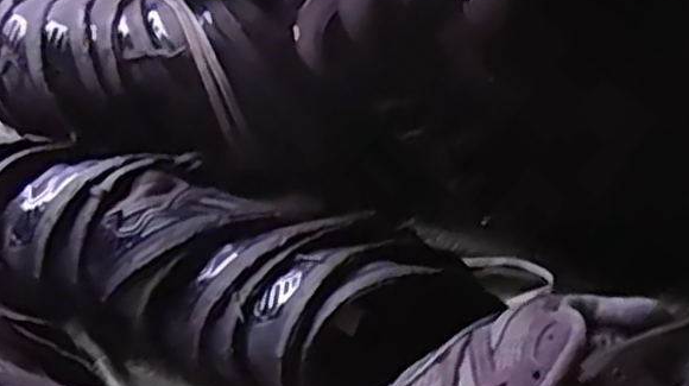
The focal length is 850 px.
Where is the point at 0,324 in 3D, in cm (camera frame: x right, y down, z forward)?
(-28.1, 10.8, 68.9)

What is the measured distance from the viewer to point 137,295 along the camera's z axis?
2.344ft

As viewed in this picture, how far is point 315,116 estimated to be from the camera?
30.11 inches

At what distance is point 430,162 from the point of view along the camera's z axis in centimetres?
75.0

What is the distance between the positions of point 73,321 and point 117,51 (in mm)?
251

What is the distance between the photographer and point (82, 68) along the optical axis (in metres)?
0.771

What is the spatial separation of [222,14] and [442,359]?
51.1cm

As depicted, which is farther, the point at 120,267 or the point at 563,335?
the point at 120,267

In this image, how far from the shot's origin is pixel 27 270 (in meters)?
0.750

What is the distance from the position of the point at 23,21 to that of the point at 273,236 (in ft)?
1.028

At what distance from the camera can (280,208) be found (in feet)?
2.534

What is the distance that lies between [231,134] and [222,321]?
0.605ft

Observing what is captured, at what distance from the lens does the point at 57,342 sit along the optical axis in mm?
725

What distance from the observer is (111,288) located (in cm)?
72.4

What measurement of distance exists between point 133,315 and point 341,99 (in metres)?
0.260

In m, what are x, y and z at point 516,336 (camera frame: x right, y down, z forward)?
(0.072, 0.060, 0.357)

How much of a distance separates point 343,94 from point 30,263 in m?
0.313

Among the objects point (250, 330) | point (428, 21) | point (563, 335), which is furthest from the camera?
point (250, 330)

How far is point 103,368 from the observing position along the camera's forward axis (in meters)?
0.764

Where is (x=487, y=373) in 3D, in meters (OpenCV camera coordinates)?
(0.059, 0.074, 0.349)

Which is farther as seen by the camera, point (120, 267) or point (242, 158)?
point (242, 158)

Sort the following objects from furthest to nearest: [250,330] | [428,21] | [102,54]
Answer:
[102,54]
[250,330]
[428,21]
